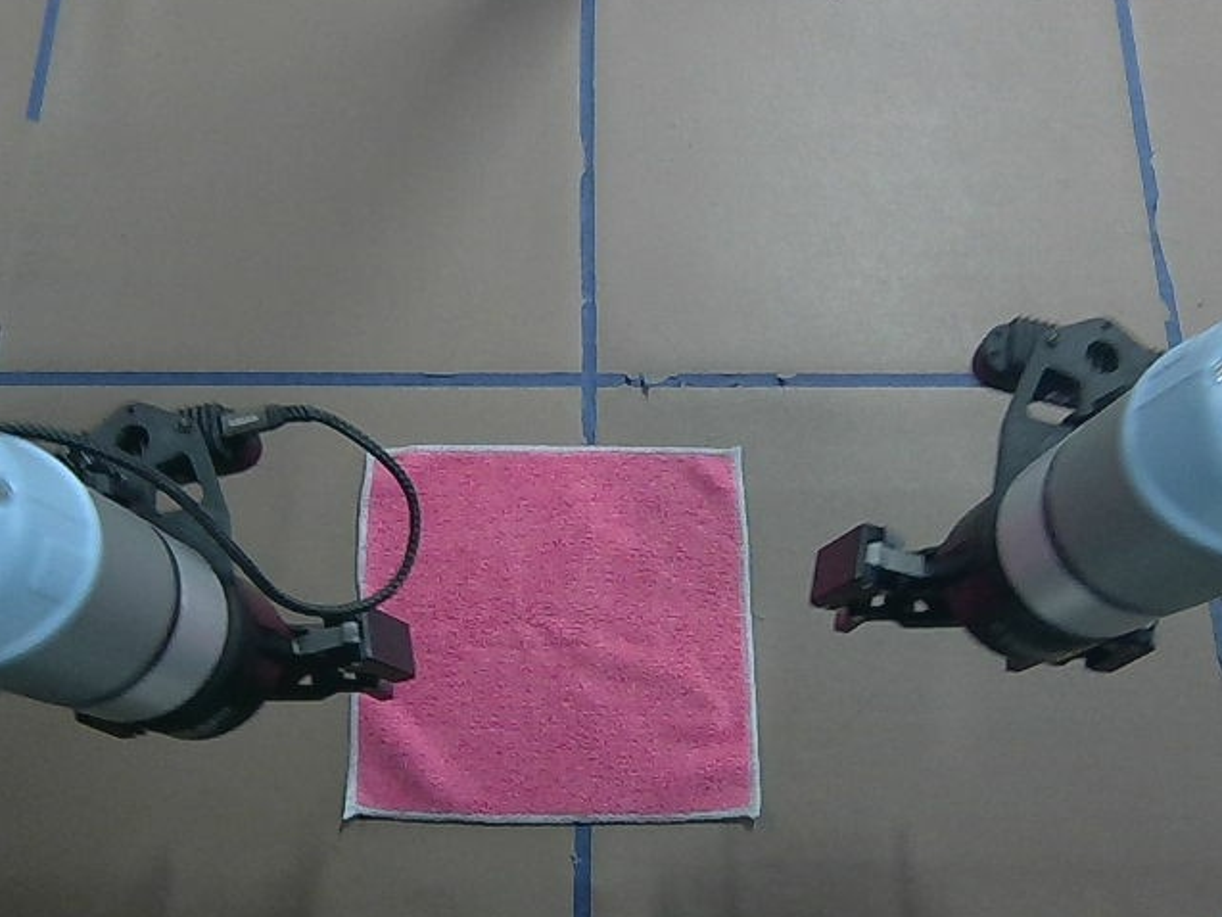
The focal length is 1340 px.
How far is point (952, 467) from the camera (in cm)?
88.4
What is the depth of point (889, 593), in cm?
62.8
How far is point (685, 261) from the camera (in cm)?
93.4
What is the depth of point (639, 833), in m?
0.793
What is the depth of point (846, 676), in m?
0.826
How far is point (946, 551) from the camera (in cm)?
56.1
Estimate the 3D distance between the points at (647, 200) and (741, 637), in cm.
32.5
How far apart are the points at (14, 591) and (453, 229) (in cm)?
59.1
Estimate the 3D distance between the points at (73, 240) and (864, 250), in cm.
55.0
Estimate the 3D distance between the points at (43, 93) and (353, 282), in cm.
28.2
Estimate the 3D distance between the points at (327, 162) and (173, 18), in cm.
17.7
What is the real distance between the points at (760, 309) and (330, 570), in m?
0.339
